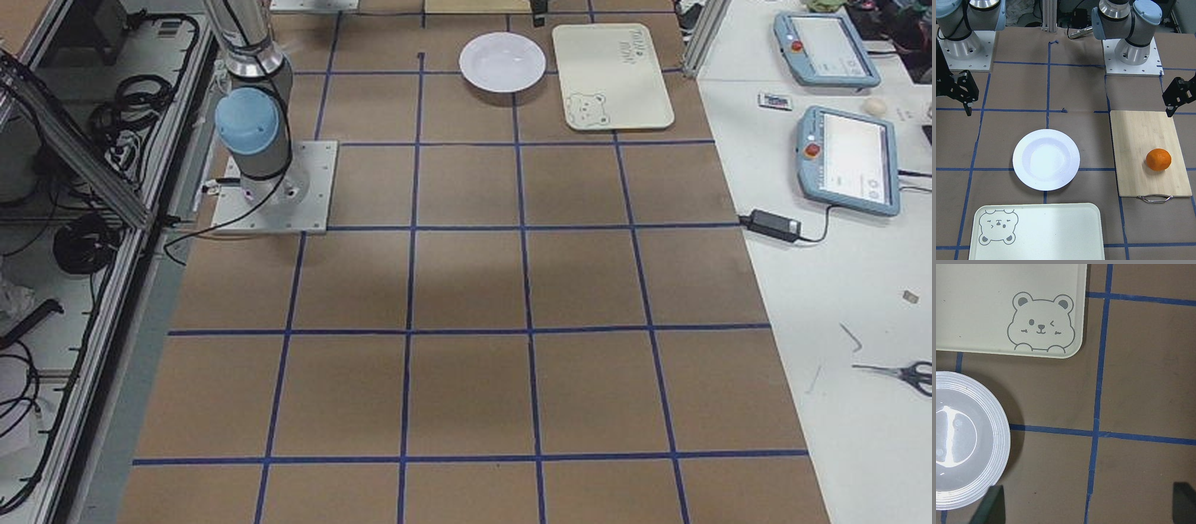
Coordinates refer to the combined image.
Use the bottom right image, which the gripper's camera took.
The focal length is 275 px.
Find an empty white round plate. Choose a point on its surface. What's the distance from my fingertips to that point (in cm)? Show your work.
Where the fingertips would meet: pixel (1087, 491), depth ≈ 16.0 cm
Empty white round plate: pixel (940, 455), depth ≈ 46.8 cm
Ahead = object depth - fingertip depth = 46.8 - 16.0 = 30.8 cm
Right of the fingertips ≈ -23.0 cm
Down from the fingertips ≈ 5.5 cm
Straight-line distance = √(ahead² + right² + down²) = √(30.8² + (-23.0)² + 5.5²) = 38.8 cm
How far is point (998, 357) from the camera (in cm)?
47.8
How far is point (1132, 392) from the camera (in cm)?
47.8
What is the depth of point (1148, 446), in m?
0.477
